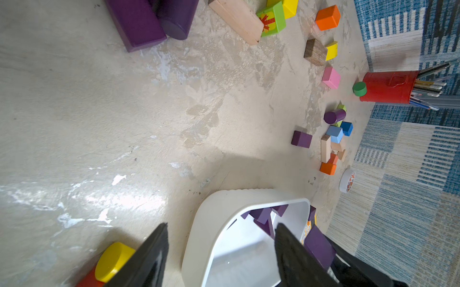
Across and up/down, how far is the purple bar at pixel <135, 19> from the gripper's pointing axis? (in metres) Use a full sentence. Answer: In the gripper's frame, pointing the fingers straight at the purple bar at pixel <135, 19> calls for a shift of 0.066 m to the left and 0.109 m up.
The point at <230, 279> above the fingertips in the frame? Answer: No.
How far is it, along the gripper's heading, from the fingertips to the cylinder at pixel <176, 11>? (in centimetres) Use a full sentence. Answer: Looking down the gripper's axis, the fingertips are behind the cylinder at pixel <176, 11> by 9.9 cm.
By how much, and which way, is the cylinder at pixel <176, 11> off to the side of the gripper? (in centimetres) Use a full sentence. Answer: The horizontal offset in the image from the tool tip to the cylinder at pixel <176, 11> is 3.7 cm to the left.
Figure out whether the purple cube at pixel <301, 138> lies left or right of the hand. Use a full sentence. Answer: The purple cube at pixel <301, 138> lies to the gripper's right.
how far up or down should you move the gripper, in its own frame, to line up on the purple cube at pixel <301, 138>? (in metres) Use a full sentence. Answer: For the arm to point straight at the purple cube at pixel <301, 138>, its up/down shift in the gripper frame is 0.061 m down.
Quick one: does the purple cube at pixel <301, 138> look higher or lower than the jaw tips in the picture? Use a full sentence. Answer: The purple cube at pixel <301, 138> is higher in the picture.
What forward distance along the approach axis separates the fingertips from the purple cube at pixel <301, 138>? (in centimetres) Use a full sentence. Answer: Ignoring sideways offset, the purple cube at pixel <301, 138> is ahead of the fingertips along the tool axis by 23.7 cm.
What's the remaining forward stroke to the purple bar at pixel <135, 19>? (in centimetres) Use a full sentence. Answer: The gripper's remaining advance to be level with the purple bar at pixel <135, 19> is 8.6 cm.
